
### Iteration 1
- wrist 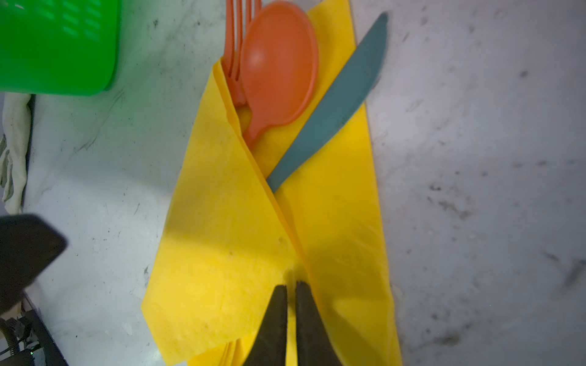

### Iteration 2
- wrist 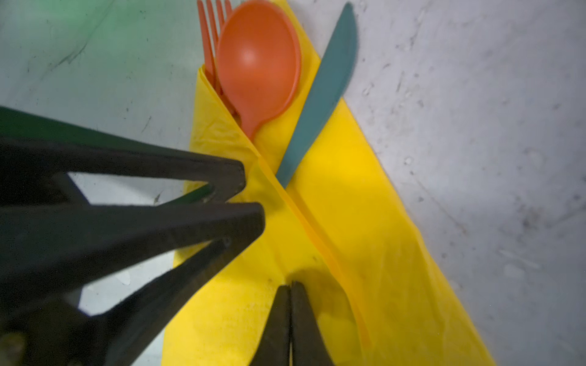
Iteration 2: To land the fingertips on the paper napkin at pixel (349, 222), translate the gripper 25mm to the right, 34mm up and 6mm forward.

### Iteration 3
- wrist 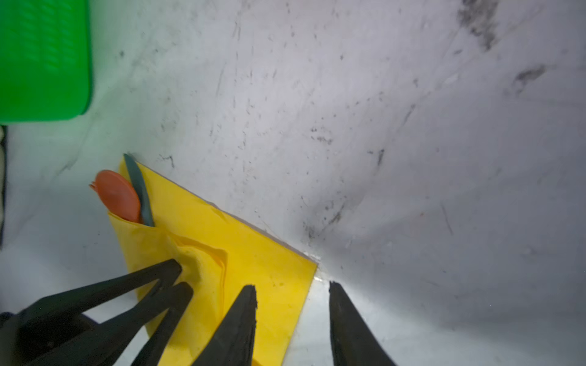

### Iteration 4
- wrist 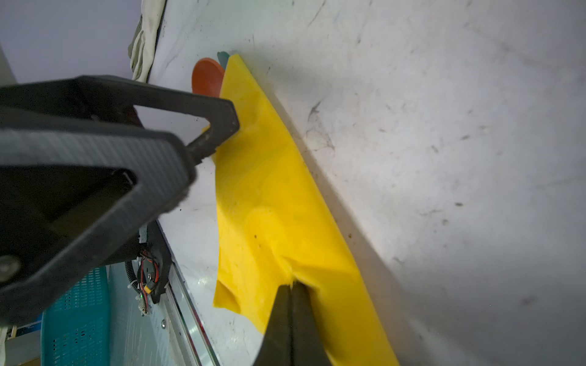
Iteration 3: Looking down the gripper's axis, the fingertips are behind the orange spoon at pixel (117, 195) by 92mm.
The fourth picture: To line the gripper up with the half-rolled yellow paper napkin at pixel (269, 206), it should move 8mm to the left and 31mm up.
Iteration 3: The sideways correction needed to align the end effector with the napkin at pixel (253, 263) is 24mm to the left.
